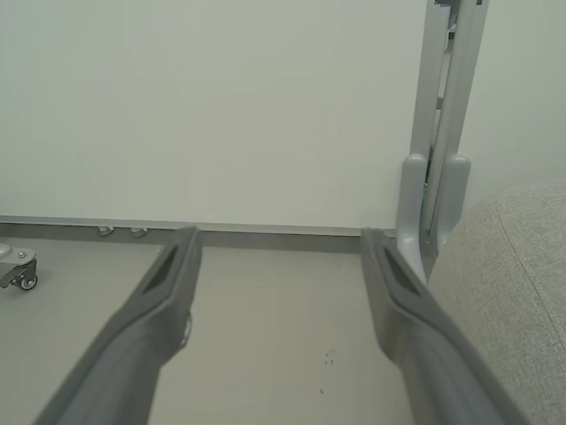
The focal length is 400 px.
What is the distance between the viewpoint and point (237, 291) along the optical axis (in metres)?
0.763

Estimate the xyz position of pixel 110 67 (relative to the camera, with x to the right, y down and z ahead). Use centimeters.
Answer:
(-29.6, -24.8, 66.7)

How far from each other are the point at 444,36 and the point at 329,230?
0.385m

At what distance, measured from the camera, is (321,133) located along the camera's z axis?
68.5 cm

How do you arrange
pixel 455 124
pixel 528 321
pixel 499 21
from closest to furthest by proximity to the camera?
pixel 528 321
pixel 499 21
pixel 455 124

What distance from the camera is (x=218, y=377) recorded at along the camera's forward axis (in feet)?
2.010

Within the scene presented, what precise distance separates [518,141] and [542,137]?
0.112 feet

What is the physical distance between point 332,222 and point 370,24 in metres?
0.354

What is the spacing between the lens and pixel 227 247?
2.879 ft

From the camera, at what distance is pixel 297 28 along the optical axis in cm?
59.9

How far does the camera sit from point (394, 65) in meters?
0.612

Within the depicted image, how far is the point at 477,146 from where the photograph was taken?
661mm

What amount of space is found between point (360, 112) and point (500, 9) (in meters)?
0.234

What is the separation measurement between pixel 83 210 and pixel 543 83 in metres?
0.873

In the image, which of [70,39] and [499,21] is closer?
[499,21]

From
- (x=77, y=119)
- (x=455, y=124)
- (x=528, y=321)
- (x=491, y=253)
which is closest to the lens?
(x=528, y=321)

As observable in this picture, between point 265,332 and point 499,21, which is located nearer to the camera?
point 499,21

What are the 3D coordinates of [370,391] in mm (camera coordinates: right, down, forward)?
(126, 257, 583)

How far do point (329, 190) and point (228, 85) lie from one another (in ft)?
0.848

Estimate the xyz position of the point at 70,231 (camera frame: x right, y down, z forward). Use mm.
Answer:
(-522, 47, 962)

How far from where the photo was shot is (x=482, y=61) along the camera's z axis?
59.1 cm

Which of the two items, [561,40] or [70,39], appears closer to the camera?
[561,40]

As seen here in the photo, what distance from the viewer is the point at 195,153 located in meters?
0.737
